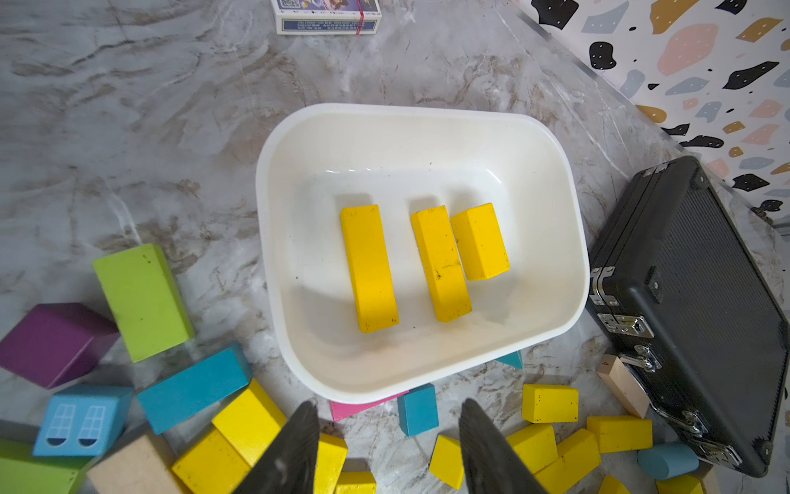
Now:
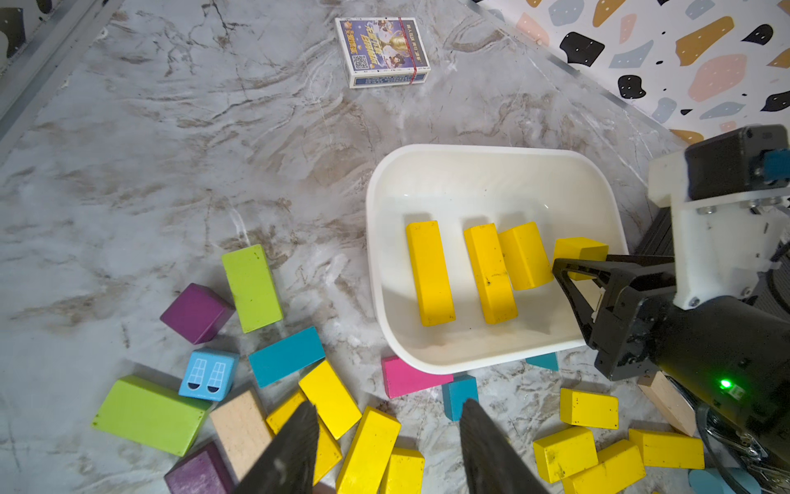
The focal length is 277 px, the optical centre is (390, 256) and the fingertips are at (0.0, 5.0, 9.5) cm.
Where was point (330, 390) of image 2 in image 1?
[256, 424]
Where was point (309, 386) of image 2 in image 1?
[224, 422]
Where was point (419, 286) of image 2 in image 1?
[356, 284]
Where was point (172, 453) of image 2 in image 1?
out of view
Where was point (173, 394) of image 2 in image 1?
[25, 455]
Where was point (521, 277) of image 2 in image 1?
[476, 266]
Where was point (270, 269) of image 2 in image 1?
[170, 274]
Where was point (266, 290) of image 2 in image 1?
[163, 303]
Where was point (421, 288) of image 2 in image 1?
[357, 287]
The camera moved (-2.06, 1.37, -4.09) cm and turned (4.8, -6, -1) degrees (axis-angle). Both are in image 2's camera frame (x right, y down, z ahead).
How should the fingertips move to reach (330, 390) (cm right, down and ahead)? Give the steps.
Match in image 1: (256, 424)
Lens distortion: small
Corrected for the turn = (256, 424) rotated by (-4.8, 6, 1) degrees = (281, 447)
Shift in y = 447 - 390 = 57 px
Pixels from centre = 447 - 256 = 191 px
Depth = (focal length * move down - pixels from centre * move ahead) / shift = (277 * 1.37 - 191 * (-4.09)) / 57 = (379.49 - (-781.19)) / 57 = 1160.68 / 57 = 20.4 cm
Right of the camera ~ -4.4 cm
Down from the camera ~ 9.2 cm
Offset = (right, down, depth) - fingertips = (-4.4, 9.2, 20.4) - (0.0, 5.0, 9.5) = (-4.4, 4.2, 10.9) cm
Would closing now pinch that exact spot? no
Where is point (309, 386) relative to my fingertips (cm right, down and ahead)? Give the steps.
Match in image 1: (224, 422)
Lens distortion: small
Corrected for the turn = (224, 422) rotated by (-4.8, 6, 1) degrees = (251, 442)
Shift in x = 251 - 309 = -58 px
Pixels from centre = 251 - 390 = -139 px
Depth = (focal length * move right - pixels from centre * move ahead) / shift = (277 * (-2.06) - (-139) * (-4.09)) / (-58) = (-570.62 - 568.51) / (-58) = -1139.13 / (-58) = 19.6 cm
Right of the camera ~ -5.8 cm
Down from the camera ~ 8.6 cm
Offset = (right, down, depth) - fingertips = (-5.8, 8.6, 19.6) - (0.0, 5.0, 9.5) = (-5.8, 3.6, 10.1) cm
Would closing now pinch that exact spot? no
